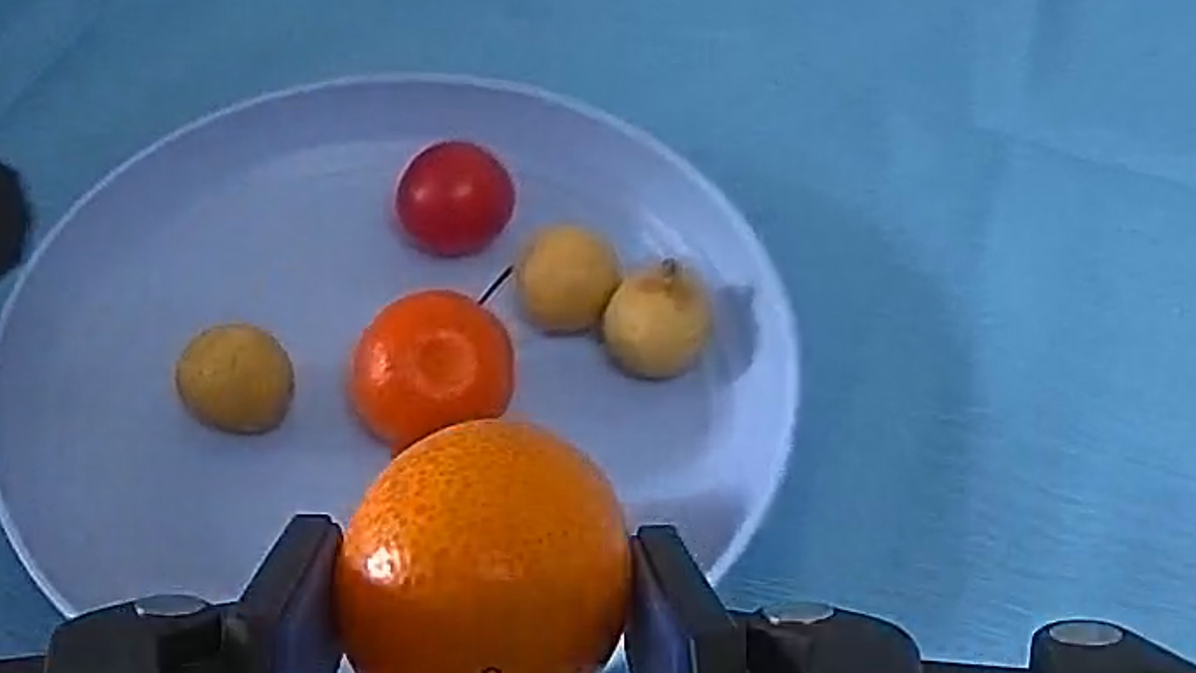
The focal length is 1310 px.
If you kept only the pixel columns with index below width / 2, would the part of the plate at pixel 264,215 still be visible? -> yes
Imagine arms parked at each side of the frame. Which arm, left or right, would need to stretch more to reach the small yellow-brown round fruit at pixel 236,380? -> right
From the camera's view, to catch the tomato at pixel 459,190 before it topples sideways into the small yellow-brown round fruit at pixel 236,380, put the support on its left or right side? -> left
